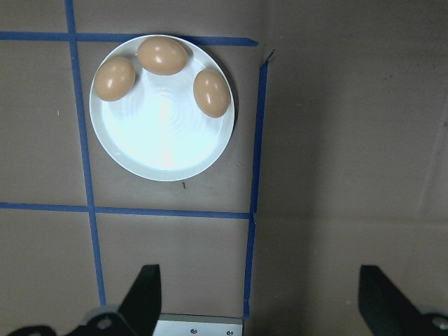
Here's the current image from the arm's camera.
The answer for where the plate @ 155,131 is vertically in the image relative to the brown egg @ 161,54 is down.
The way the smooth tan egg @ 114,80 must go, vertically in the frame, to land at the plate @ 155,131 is down.
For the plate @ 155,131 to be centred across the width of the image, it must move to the right.
